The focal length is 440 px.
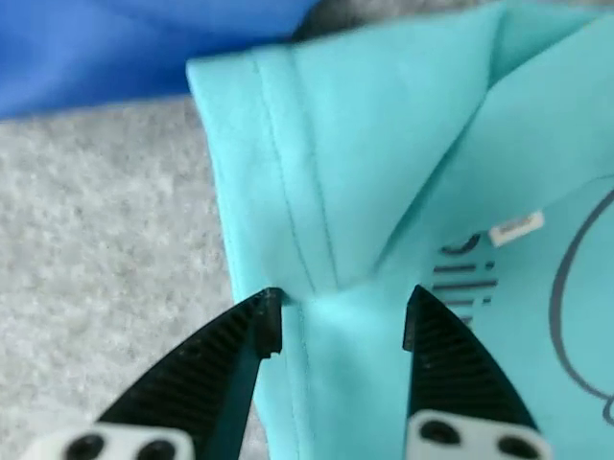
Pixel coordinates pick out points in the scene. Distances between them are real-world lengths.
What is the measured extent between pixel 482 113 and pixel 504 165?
15 mm

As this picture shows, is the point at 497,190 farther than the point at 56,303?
No

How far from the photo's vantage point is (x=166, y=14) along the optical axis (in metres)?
0.071

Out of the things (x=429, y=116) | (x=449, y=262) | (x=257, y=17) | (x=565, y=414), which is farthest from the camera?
(x=565, y=414)

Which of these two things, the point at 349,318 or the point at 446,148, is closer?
the point at 446,148

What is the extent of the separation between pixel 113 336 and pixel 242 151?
0.260 feet

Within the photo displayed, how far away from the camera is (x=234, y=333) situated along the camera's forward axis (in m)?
0.107

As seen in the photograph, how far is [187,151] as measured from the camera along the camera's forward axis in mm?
112

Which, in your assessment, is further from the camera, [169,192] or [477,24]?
[169,192]

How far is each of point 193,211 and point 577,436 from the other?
147 mm

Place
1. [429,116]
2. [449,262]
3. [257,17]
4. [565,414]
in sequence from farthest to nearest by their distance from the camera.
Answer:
1. [565,414]
2. [449,262]
3. [429,116]
4. [257,17]

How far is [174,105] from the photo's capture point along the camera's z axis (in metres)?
0.107

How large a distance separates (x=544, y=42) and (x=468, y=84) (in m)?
0.019

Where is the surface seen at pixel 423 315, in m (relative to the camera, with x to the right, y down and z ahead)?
(0.031, 0.022, 0.108)

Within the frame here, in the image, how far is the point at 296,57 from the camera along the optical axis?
0.094 meters

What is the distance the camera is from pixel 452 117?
0.101 metres

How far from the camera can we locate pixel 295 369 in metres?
0.136

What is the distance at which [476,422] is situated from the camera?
75mm

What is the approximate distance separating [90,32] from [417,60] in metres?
0.065

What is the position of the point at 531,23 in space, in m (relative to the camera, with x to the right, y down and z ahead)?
(0.051, -0.044, 0.096)

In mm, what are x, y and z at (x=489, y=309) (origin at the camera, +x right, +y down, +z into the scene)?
(56, 24, 128)

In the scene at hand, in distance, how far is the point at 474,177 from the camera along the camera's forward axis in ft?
0.359

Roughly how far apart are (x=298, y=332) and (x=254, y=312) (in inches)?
0.87
